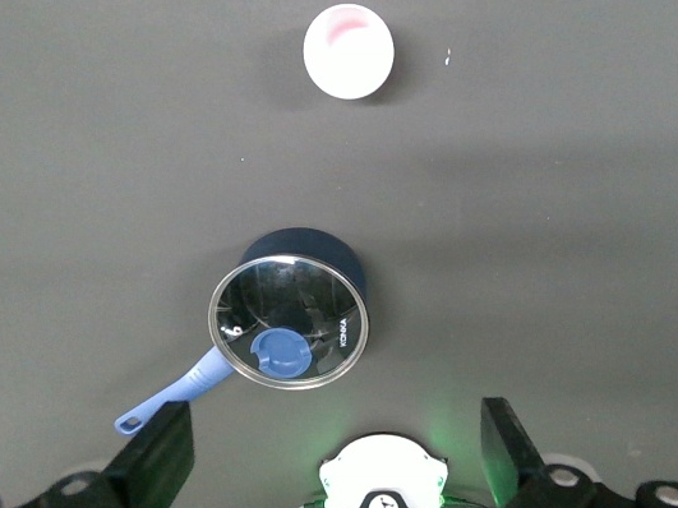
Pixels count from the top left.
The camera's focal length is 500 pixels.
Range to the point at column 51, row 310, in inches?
25.5 in
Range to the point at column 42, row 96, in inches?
20.8 in
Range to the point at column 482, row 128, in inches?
20.0 in
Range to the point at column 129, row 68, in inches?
20.1 in
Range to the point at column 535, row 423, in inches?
26.7 in
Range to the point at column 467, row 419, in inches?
26.8 in
